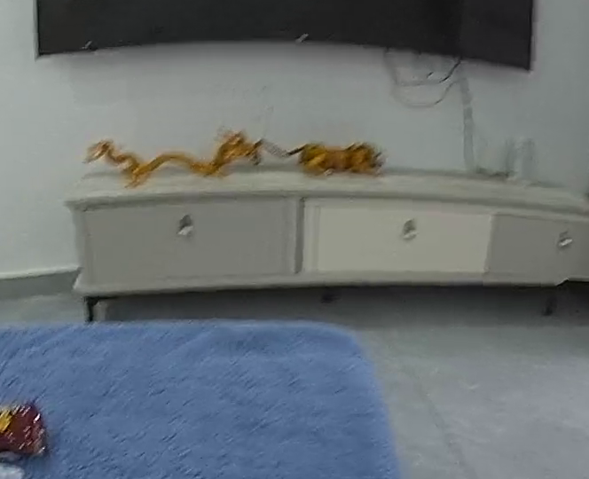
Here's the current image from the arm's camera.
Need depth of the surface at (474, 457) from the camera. Approximately 1.05 m.
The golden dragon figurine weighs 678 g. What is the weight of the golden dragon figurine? 678 g
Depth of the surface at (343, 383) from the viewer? Estimated at 0.44 m.
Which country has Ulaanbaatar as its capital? Mongolia
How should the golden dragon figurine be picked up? Grip it gently around the thicker part of its body and lift it straight up, avoiding its thin, curving parts.
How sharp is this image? It is rather soft and blurry, with little fine detail visible.
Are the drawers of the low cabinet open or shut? They are shut.
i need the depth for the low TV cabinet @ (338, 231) I'd estimate 1.59 m.
